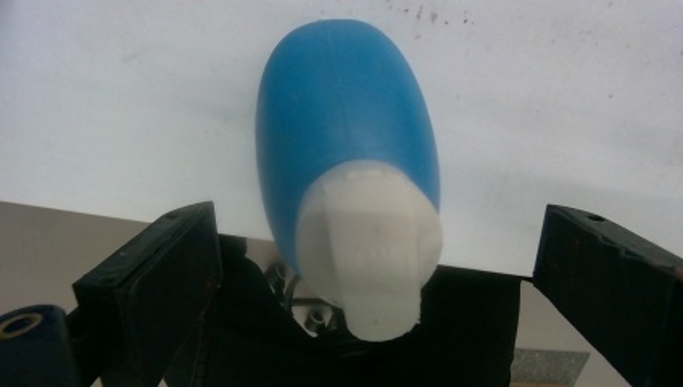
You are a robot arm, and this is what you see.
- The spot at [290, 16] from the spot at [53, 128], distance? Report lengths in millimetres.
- Around 169 millimetres.
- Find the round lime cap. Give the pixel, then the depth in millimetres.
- No round lime cap visible.
